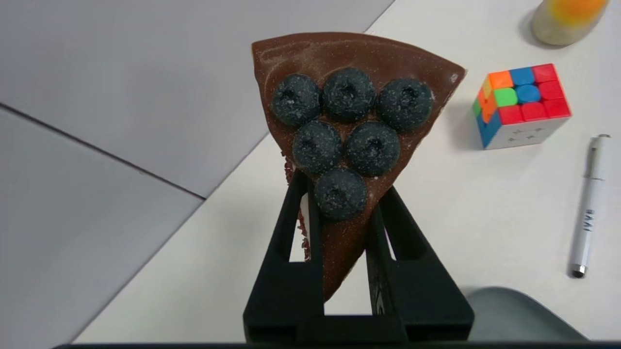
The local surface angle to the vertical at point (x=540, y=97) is 88 deg.
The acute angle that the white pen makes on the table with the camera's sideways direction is 69 deg.
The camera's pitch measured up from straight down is 24 deg.
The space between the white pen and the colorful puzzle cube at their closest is 4.0 centimetres.
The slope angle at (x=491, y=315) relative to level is 7 deg.
